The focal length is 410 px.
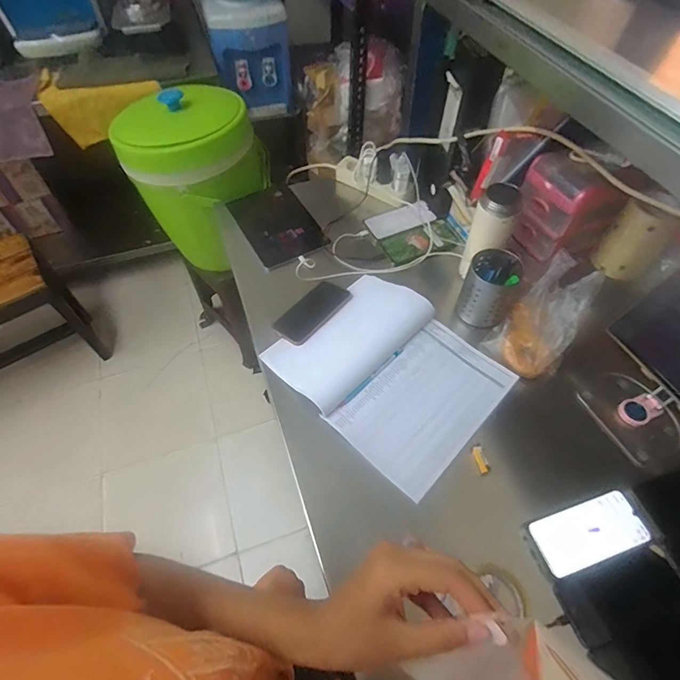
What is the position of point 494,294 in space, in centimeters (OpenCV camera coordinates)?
(27.3, -8.1, 73.0)

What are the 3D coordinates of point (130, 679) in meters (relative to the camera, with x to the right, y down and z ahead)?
(-0.108, 0.175, 0.213)

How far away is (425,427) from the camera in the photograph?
0.686 meters

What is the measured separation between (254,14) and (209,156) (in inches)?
32.78

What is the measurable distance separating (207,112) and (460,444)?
0.954 metres

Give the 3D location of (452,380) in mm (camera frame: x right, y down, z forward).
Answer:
(200, 72, 730)

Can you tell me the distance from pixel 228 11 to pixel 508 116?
1.203 m

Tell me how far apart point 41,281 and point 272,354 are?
3.030ft

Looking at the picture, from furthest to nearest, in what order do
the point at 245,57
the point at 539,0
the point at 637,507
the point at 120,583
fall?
the point at 245,57 → the point at 539,0 → the point at 637,507 → the point at 120,583

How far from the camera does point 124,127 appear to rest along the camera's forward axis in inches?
38.85

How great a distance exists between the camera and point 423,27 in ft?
2.770

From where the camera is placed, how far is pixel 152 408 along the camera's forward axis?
159.8 cm

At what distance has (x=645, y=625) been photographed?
528 mm

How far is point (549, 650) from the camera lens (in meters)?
0.259

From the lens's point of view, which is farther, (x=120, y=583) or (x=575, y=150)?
(x=575, y=150)

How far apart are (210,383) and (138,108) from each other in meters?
0.972

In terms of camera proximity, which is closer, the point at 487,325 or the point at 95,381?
the point at 487,325

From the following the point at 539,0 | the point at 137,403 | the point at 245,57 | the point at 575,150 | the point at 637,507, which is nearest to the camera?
the point at 637,507

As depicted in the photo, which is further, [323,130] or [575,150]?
[323,130]

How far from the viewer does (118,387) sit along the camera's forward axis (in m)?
1.582

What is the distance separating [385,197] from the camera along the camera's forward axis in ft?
3.221

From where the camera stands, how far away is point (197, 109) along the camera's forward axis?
1007mm

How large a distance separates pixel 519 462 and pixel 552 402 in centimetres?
13.2
